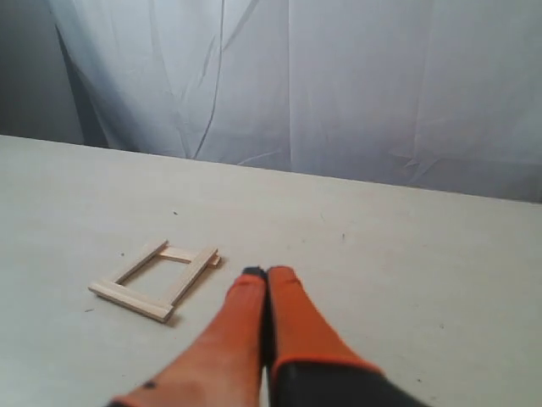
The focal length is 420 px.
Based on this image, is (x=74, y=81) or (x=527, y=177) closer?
(x=527, y=177)

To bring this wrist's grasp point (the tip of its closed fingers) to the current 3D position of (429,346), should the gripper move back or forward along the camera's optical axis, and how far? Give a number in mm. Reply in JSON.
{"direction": "forward", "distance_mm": 303}

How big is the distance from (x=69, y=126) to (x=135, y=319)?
94.7 centimetres

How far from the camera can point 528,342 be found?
1.396ft

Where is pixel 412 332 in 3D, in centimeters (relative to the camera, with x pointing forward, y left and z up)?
(43.9, -14.9, -15.4)

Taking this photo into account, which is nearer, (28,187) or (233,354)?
(233,354)

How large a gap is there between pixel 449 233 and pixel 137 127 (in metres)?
0.83

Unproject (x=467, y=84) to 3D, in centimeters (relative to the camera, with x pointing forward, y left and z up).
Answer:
(73.3, -34.5, 17.6)

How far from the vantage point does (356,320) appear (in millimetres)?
456

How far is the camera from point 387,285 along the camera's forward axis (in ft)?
1.66

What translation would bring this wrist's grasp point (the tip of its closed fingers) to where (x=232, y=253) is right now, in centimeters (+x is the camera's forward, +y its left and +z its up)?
(44.5, 5.0, -6.1)

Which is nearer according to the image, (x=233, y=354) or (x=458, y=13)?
(x=233, y=354)

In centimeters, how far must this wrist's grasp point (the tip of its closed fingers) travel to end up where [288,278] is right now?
1.8

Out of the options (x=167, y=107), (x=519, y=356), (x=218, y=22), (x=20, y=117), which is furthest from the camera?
(x=20, y=117)

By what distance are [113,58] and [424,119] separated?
746mm

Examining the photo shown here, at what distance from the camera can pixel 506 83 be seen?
2.336 ft

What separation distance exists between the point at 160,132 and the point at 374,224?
25.96 inches

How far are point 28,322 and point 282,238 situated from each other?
1.058ft

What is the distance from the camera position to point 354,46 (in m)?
0.78

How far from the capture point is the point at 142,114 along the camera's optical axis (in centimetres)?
108.1

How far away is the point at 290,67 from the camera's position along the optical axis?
33.27 inches

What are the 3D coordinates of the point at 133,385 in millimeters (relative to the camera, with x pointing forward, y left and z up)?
(389, 126, -185)

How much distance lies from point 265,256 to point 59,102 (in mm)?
934

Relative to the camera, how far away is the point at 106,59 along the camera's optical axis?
105.0 centimetres

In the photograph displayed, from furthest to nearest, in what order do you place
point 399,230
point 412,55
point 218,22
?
1. point 218,22
2. point 412,55
3. point 399,230

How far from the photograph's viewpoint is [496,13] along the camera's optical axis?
67.3 cm

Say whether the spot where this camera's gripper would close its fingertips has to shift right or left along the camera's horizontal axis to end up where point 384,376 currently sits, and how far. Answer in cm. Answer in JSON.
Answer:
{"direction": "right", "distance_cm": 10.8}
